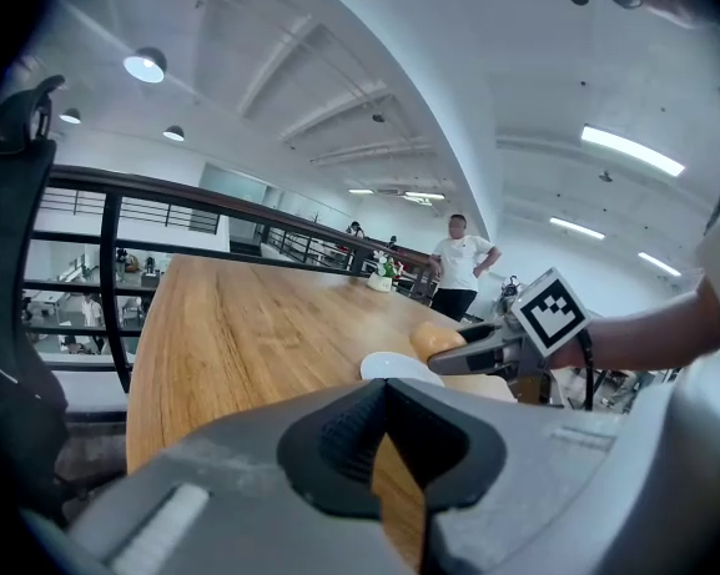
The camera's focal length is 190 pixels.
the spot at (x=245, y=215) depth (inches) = 26.3
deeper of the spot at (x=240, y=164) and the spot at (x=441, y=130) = spot at (x=240, y=164)
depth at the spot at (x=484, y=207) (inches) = 104.6
